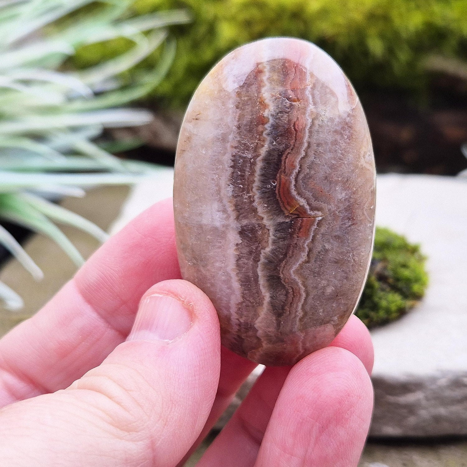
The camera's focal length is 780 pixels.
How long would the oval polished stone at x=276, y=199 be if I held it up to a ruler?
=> Approximately 67 millimeters
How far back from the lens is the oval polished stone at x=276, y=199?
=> Approximately 158 millimeters
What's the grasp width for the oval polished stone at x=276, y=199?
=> Approximately 41 millimeters
